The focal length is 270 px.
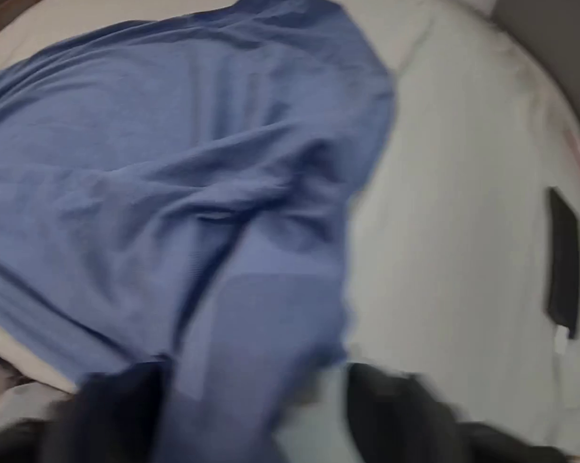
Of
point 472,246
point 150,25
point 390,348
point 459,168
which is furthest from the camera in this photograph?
point 150,25

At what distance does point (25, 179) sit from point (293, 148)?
11.24 inches

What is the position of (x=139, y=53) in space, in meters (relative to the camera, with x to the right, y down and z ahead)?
(-0.196, -0.252, 0.278)

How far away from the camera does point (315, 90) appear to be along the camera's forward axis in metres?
0.277

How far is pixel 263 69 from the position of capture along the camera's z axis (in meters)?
0.282

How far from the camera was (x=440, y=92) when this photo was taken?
25.3 centimetres

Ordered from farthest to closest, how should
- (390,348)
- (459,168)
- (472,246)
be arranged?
(459,168) > (472,246) > (390,348)

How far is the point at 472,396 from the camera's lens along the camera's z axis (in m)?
0.132

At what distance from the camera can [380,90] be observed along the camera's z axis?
0.868 ft

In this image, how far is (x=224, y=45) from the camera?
29.7cm

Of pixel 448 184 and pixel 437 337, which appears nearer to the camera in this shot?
pixel 437 337

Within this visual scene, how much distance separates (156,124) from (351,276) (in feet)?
0.774

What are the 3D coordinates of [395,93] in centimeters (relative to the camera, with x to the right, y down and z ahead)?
(10.8, -13.8, 23.6)

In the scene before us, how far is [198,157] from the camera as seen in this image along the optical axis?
0.700 feet

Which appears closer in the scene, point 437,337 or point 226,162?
point 437,337

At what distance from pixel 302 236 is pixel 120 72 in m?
0.318

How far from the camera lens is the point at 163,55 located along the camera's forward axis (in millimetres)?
281

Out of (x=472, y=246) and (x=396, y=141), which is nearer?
(x=472, y=246)

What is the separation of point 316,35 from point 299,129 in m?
0.200

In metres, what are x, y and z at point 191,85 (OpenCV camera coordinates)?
(-0.106, -0.168, 0.263)

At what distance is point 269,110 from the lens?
25.4 centimetres

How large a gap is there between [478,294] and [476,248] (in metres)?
0.035

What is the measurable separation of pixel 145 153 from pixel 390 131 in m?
0.230
